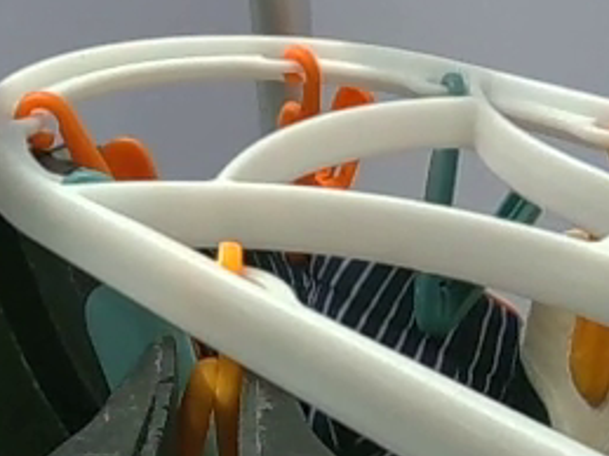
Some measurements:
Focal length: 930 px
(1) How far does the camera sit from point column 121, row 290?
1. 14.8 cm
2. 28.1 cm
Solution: 1
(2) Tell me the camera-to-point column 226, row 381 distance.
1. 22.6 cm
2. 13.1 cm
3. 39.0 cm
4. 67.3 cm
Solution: 2
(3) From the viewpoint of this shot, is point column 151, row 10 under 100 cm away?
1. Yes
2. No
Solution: 1
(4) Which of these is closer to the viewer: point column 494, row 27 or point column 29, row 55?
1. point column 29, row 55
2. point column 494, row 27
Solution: 2
